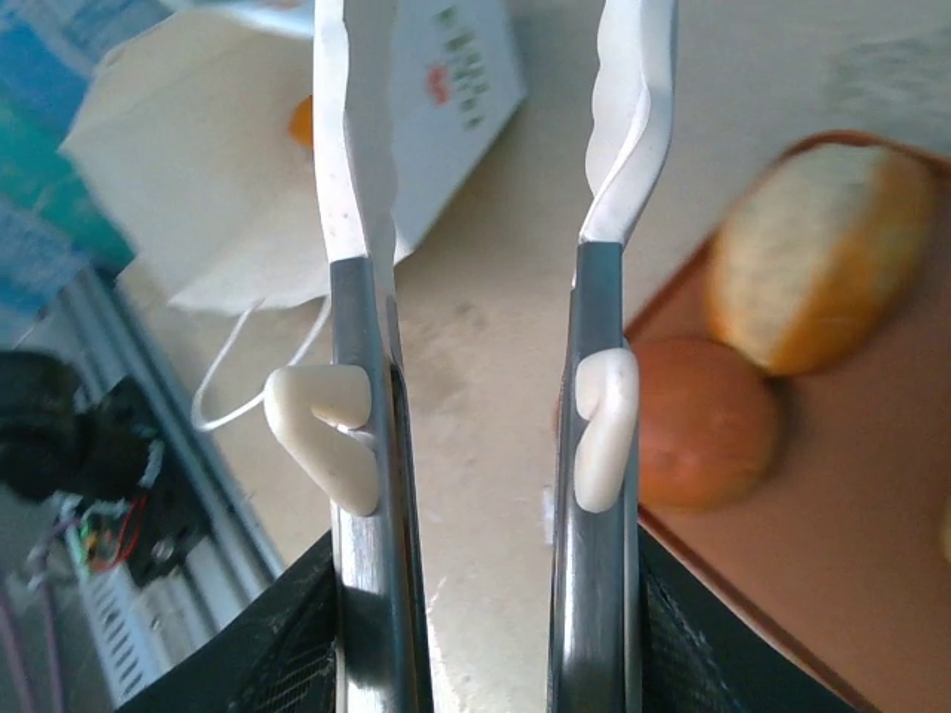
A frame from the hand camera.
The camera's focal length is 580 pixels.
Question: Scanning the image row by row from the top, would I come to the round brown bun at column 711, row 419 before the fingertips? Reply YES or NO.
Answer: YES.

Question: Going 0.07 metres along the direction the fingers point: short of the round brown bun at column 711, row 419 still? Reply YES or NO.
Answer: YES.

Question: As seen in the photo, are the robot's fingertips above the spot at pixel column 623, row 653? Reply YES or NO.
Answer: YES.

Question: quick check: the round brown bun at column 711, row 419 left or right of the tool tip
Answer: Right.

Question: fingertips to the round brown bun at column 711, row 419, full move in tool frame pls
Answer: 0.108 metres right, 0.083 metres down and 0.162 metres forward.

